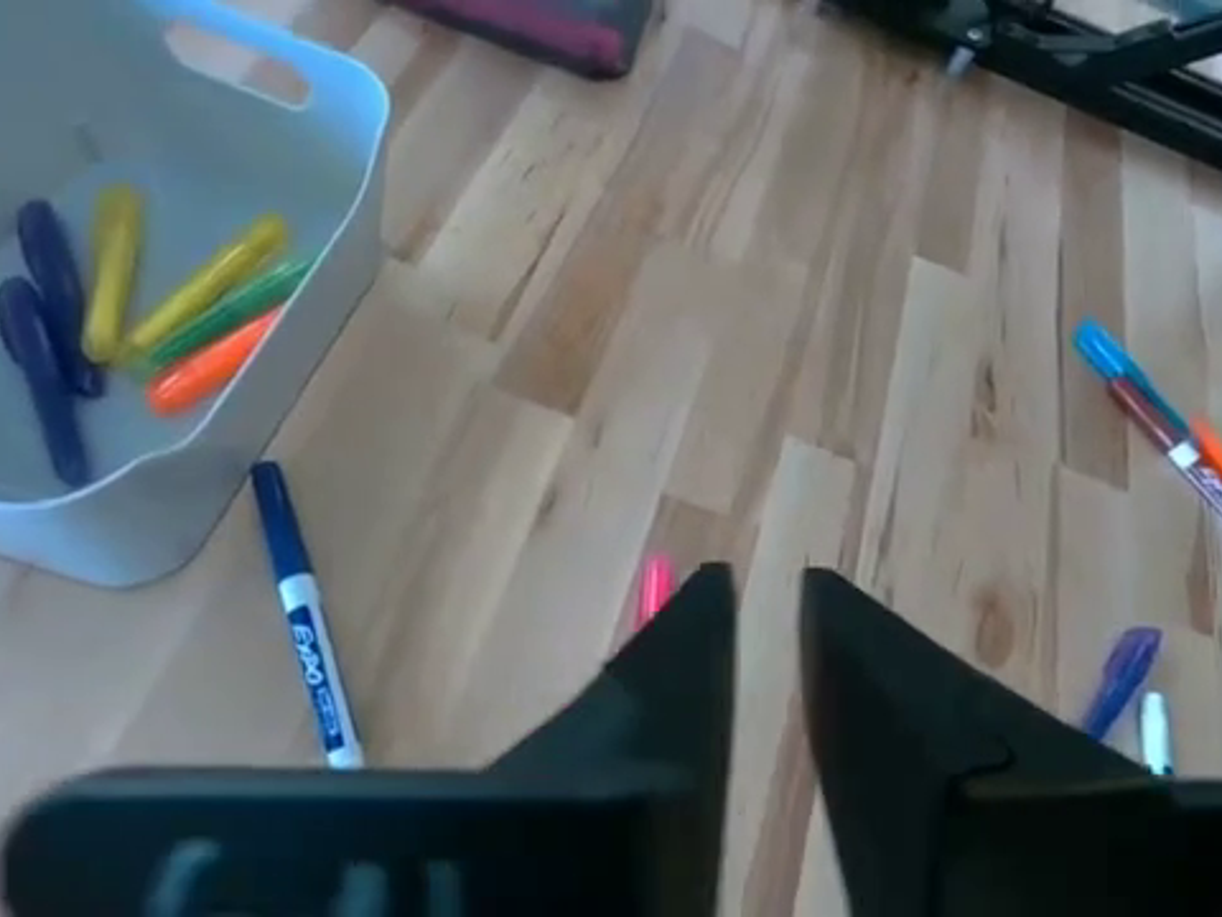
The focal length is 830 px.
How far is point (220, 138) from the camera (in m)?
0.33
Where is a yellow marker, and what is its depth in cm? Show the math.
Position in the image: (238, 258)
Endpoints: (120, 355), (283, 224)
Apparent size = √((283 − 120)² + (355 − 224)²) = 209 px
Real size ≈ 8.1 cm
Distance from the camera = focal length × real size / apparent size = 830 × 8.1 / 209 = 32.2 cm
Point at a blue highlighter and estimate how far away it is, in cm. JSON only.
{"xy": [19, 306], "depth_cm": 29.4}
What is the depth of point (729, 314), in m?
0.40
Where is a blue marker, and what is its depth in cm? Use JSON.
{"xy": [288, 561], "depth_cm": 27.9}
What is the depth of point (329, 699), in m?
0.26
